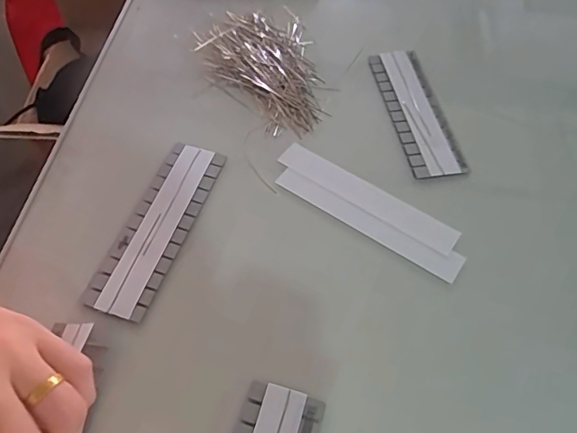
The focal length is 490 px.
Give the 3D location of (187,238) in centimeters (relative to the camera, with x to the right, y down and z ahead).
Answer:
(-6.1, 1.3, 29.5)

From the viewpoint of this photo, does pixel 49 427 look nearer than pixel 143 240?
Yes

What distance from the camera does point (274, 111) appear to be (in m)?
0.351

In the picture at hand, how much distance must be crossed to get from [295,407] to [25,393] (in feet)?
0.398

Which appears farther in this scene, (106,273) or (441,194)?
(441,194)

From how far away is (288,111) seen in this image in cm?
35.0

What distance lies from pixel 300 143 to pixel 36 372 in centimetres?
20.9

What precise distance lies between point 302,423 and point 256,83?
239 mm

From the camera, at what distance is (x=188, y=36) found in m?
0.396

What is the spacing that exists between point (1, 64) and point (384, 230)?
180.9cm

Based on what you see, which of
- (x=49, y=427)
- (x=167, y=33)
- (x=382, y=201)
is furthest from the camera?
(x=167, y=33)

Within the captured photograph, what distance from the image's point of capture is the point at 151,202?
1.011 feet

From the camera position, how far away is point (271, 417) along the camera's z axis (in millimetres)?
238

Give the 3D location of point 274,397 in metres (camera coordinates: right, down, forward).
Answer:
(-0.007, 0.090, 0.243)

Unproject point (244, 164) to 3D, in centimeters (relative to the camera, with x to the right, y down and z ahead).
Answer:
(-2.9, -3.5, 32.3)

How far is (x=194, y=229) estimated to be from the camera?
0.297 m

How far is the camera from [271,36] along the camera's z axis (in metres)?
0.396

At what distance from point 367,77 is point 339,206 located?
0.127 metres

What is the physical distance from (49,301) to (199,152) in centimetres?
13.1

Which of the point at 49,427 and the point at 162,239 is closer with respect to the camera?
the point at 49,427

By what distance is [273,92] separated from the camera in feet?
1.172

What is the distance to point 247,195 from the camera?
311 mm

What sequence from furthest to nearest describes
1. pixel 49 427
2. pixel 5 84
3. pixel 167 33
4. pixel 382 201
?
pixel 5 84 → pixel 167 33 → pixel 382 201 → pixel 49 427
